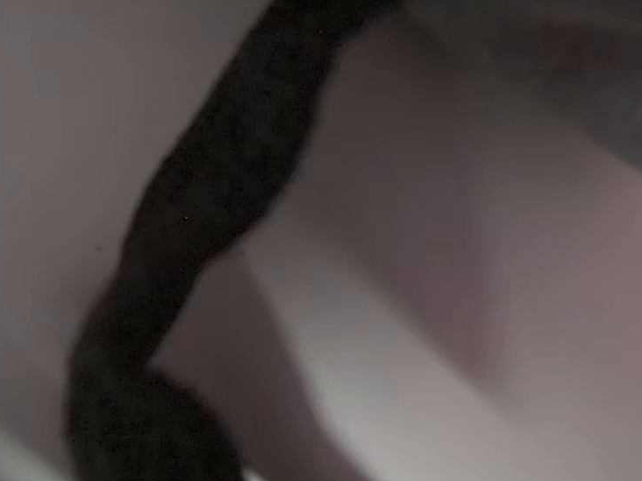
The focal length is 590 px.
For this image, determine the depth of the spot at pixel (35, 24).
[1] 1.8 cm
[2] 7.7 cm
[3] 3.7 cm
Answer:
[2]
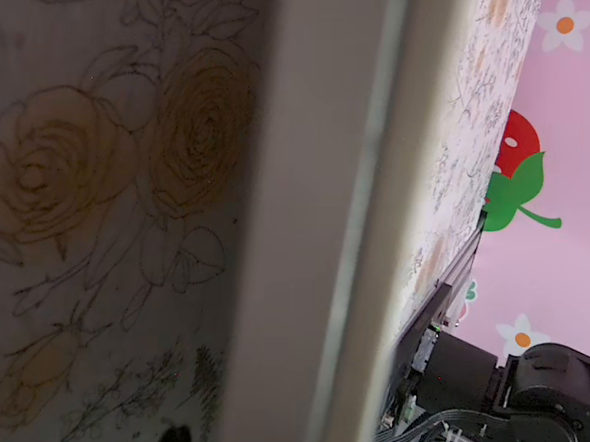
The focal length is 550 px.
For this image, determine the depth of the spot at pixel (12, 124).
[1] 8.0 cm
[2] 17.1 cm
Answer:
[1]
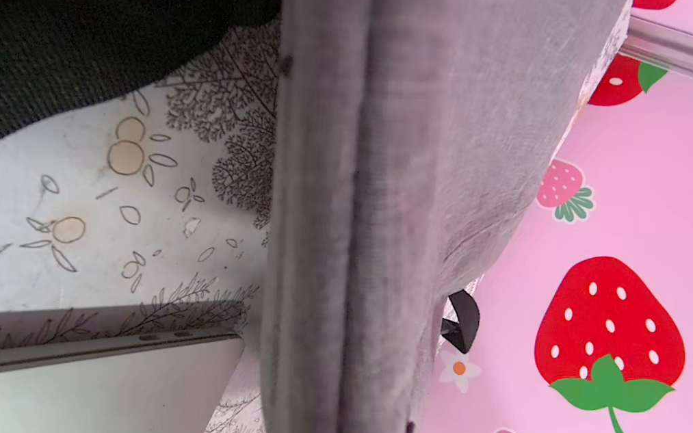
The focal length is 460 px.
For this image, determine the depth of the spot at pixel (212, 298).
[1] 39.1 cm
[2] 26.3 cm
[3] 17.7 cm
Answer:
[3]
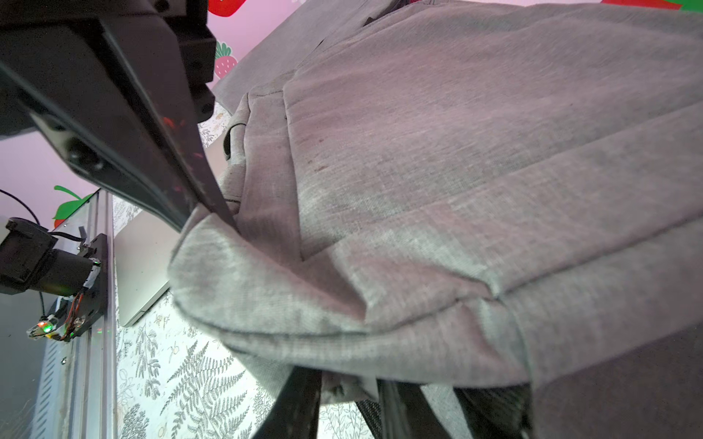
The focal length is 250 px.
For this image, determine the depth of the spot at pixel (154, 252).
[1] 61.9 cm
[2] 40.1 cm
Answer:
[2]
